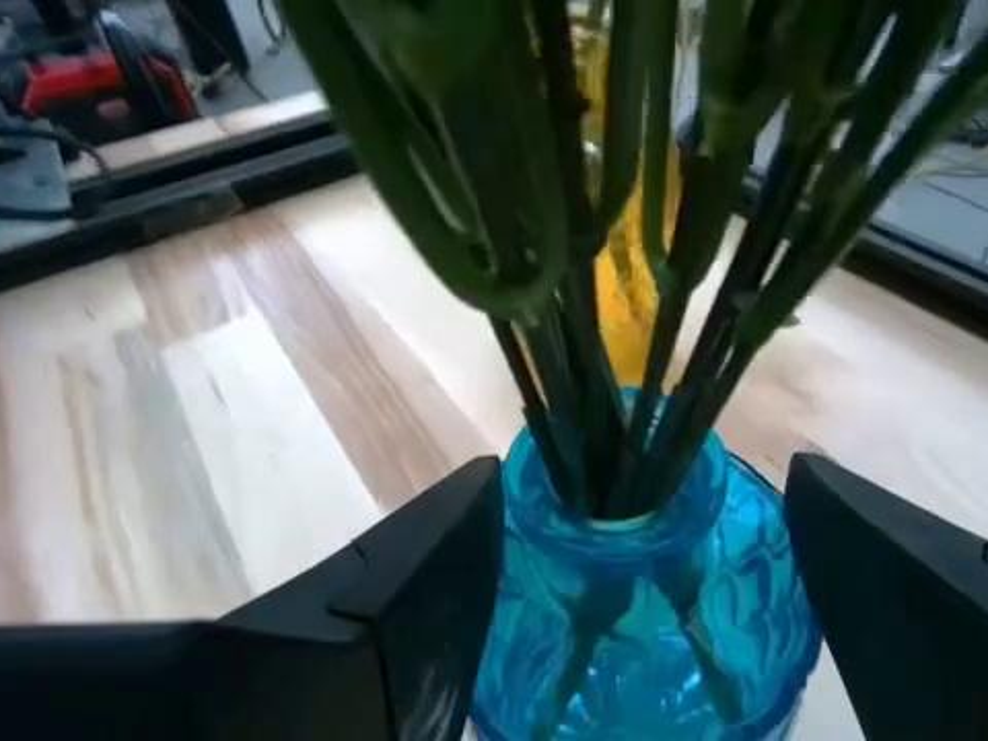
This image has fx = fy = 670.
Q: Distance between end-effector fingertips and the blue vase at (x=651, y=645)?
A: ~24 mm.
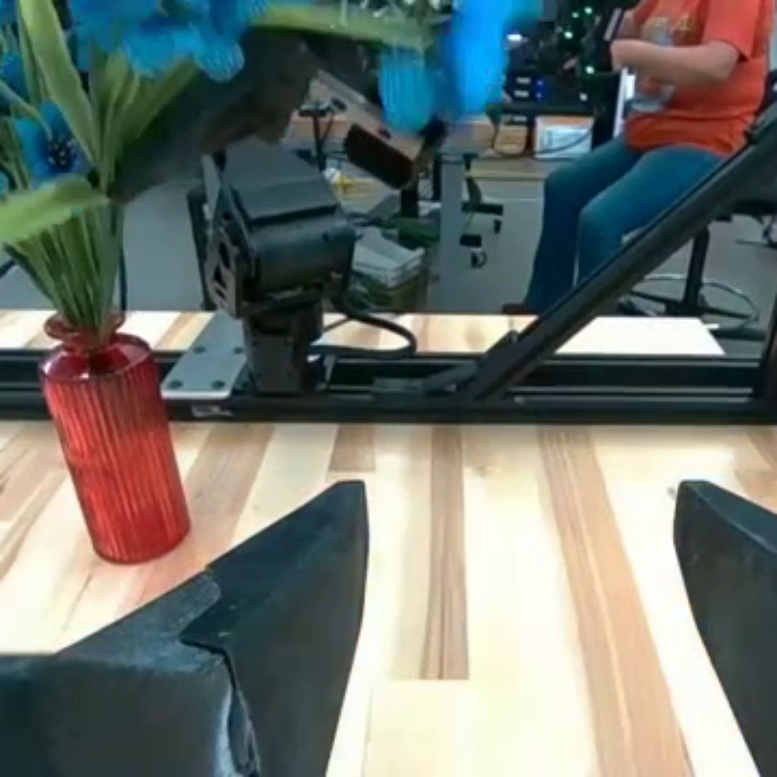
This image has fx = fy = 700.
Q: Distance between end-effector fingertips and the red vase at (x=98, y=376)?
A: ~284 mm.
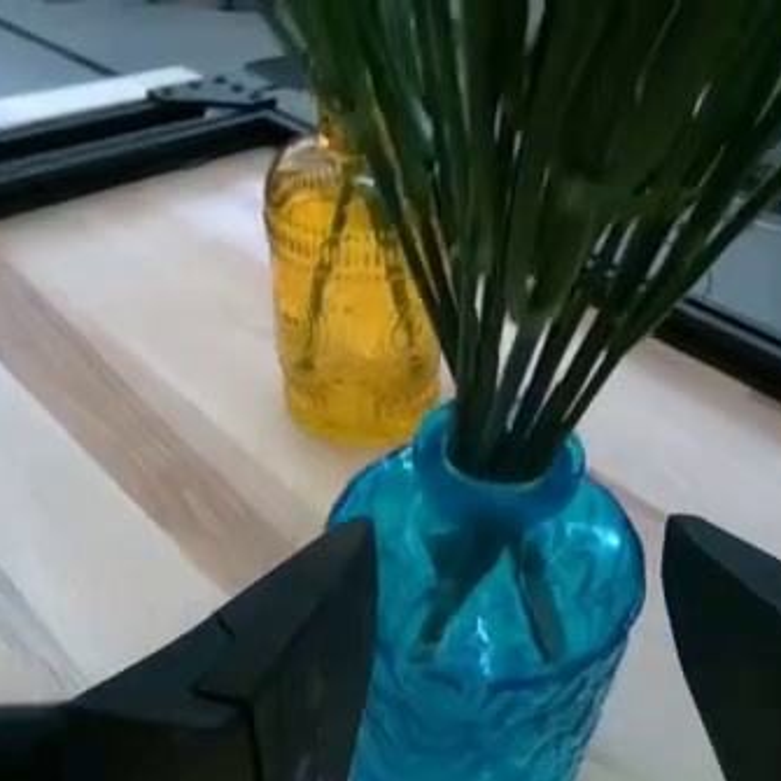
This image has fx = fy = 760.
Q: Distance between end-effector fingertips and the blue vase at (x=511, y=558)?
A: ~18 mm.
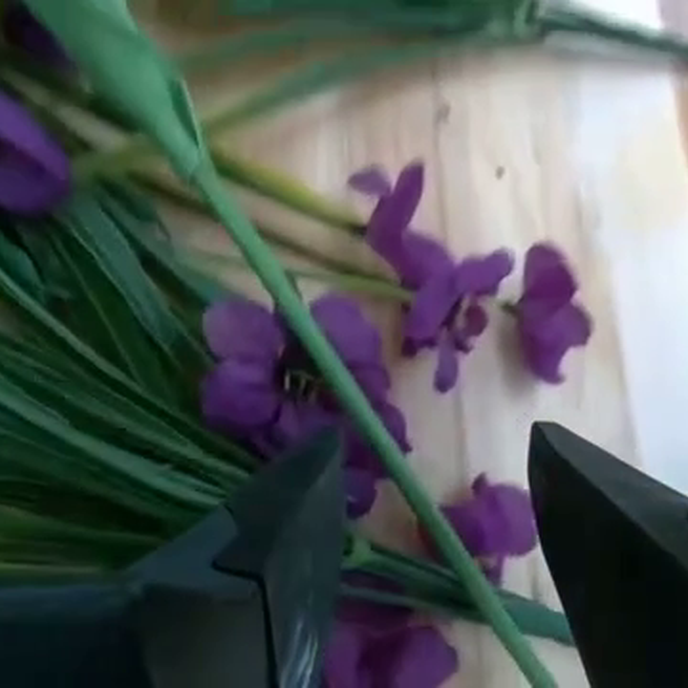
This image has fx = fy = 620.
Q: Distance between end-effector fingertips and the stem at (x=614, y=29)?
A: ~183 mm.
